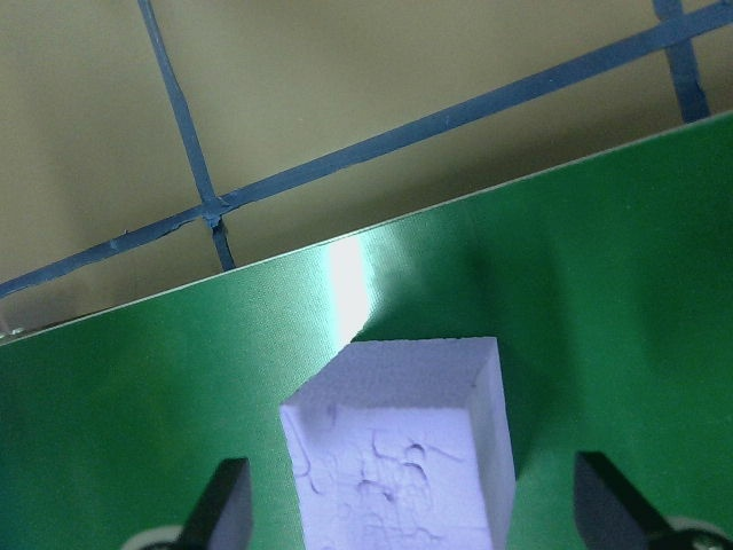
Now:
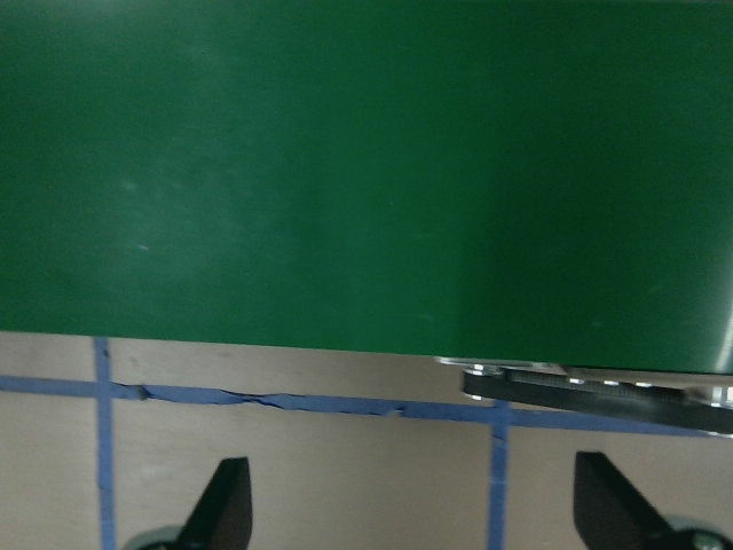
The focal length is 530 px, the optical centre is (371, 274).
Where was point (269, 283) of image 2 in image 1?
out of view
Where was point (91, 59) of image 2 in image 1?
out of view
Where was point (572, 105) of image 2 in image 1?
out of view
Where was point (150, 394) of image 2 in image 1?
out of view
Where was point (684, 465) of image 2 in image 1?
out of view
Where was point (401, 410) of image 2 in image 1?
out of view
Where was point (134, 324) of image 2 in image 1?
out of view
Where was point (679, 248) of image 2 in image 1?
out of view
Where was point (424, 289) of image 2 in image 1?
out of view
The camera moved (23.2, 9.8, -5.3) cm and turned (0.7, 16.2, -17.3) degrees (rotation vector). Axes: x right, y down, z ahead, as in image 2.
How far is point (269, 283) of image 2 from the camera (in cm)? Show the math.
In image 1: out of view, so can't triangulate
Depth by eye ~ 23.7 cm
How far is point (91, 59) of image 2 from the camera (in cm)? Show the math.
In image 1: out of view, so can't triangulate
Depth by eye ~ 23.4 cm
